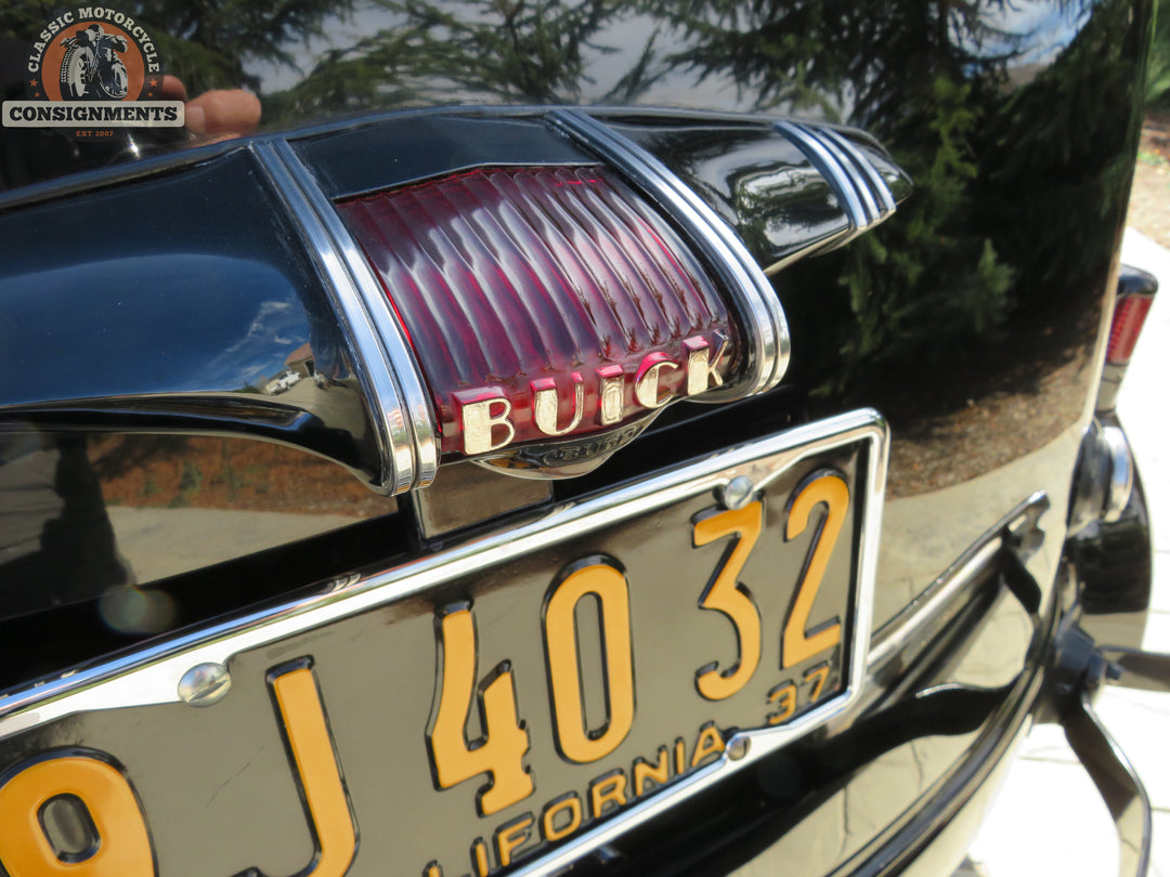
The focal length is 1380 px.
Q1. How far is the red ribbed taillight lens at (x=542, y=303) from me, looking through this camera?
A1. 50.1 cm

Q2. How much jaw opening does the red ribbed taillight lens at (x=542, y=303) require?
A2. 11.1 cm

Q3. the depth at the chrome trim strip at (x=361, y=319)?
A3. 47.3 cm

